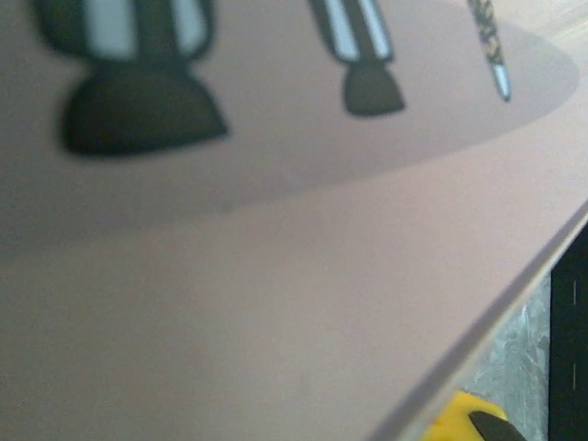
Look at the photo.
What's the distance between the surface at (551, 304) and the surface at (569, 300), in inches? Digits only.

0.7

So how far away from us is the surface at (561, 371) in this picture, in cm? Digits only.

37.9

